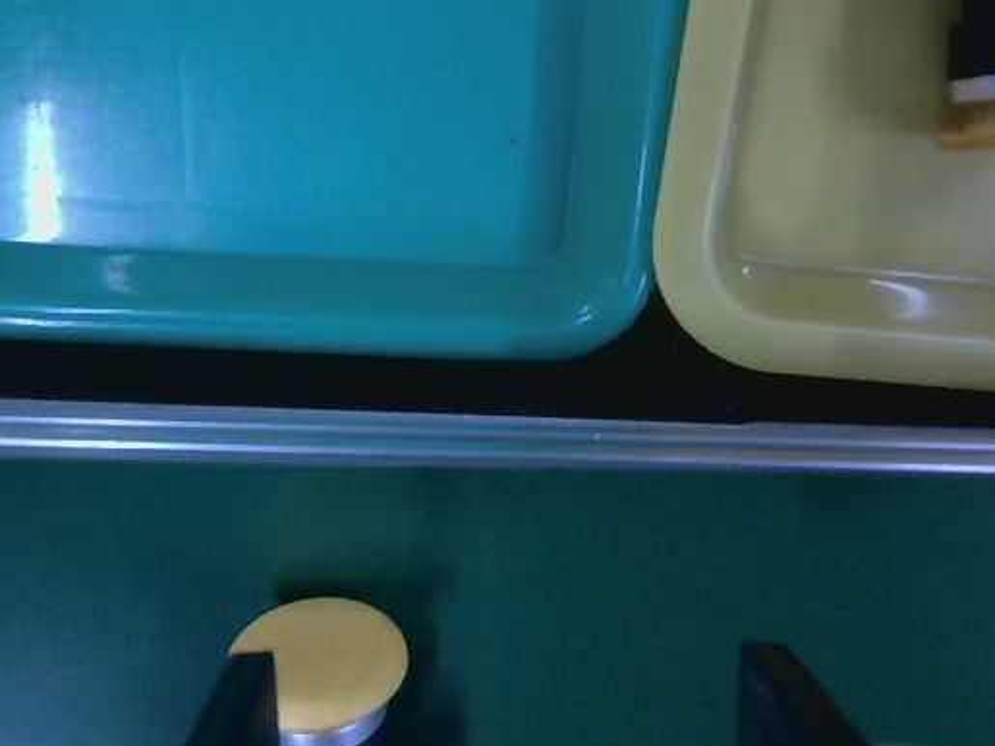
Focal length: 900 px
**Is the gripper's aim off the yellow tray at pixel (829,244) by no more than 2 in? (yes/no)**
No

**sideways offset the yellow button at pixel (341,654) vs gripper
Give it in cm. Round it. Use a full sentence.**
The lateral offset of the yellow button at pixel (341,654) from the gripper fingertips is 3 cm left.

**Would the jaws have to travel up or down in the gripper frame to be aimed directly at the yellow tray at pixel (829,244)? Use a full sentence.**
In the tool frame, pointing straight at the yellow tray at pixel (829,244) requires the gripper to move up.

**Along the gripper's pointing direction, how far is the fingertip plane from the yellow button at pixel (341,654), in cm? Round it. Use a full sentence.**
Counting only the direction the gripper points, the yellow button at pixel (341,654) is ahead of the jaw tips by 3 cm.

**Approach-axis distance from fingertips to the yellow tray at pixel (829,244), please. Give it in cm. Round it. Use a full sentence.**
The gripper's remaining advance to be level with the yellow tray at pixel (829,244) is 10 cm.

